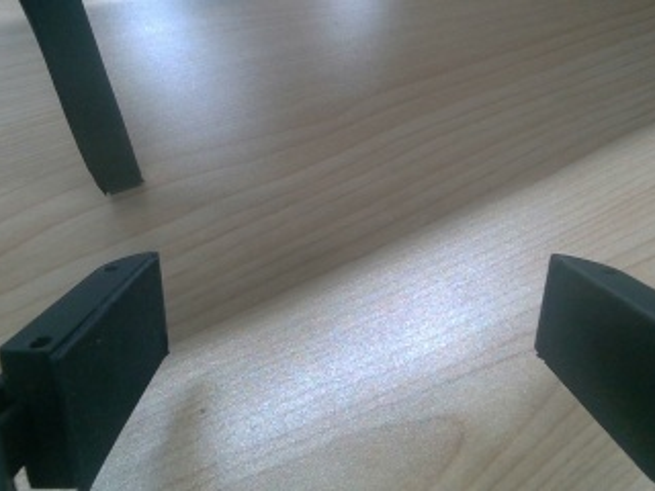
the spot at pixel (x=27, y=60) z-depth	21 cm
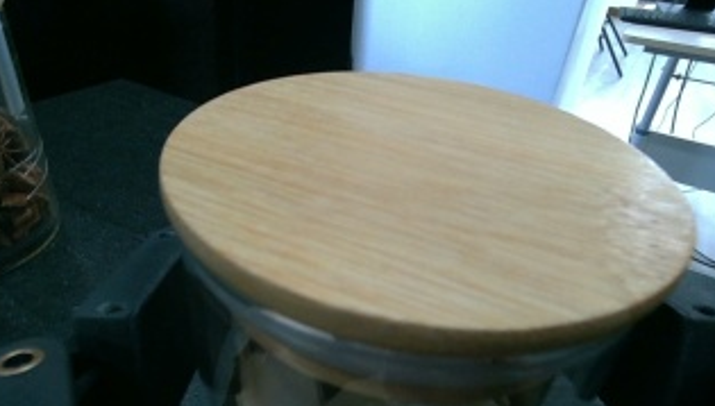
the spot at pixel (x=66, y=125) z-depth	26 cm
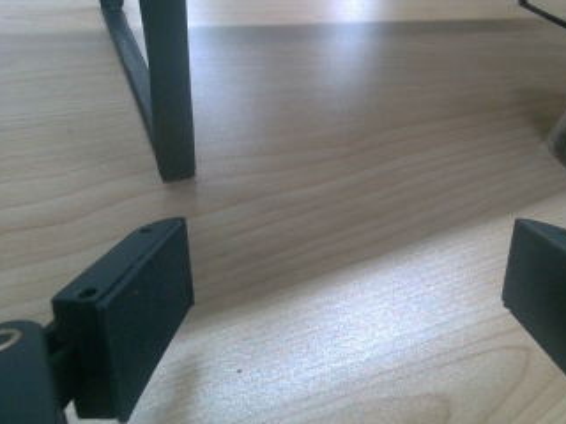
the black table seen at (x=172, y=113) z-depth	14 cm
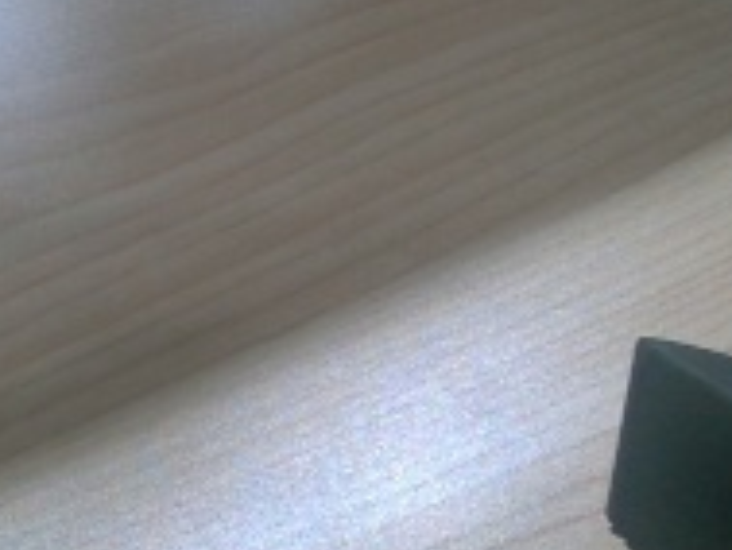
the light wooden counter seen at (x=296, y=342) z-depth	14 cm
